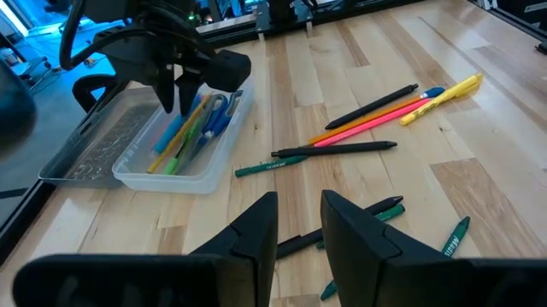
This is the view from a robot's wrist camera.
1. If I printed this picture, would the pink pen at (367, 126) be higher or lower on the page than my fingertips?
In the picture, the pink pen at (367, 126) appears higher than the fingertips.
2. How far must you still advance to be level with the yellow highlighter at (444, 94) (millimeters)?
To be level with the yellow highlighter at (444, 94), the gripper must still advance 256 millimetres.
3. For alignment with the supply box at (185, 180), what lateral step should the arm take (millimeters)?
Relative to the jaws, the side-to-side position of the supply box at (185, 180) is 109 millimetres left.
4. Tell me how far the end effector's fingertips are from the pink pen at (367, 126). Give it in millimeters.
The pink pen at (367, 126) sits 259 millimetres from the gripper's fingertips.
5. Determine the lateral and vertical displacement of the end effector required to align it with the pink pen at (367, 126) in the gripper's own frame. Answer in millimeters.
In gripper coordinates, pointing the fingers straight at the pink pen at (367, 126) calls for a shift of 102 millimetres right and 26 millimetres down.
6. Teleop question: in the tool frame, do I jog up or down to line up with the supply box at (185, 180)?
In the gripper's own frame, the vertical direction toward the supply box at (185, 180) is down.
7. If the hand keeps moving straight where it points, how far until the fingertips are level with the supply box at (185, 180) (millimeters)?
The forward distance from the fingertips along the gripper's pointing direction to the supply box at (185, 180) is 176 millimetres.
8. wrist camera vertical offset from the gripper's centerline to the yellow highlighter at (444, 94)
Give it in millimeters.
In the end effector frame, the vertical misalignment between the approach axis and the yellow highlighter at (444, 94) is 11 millimetres up.
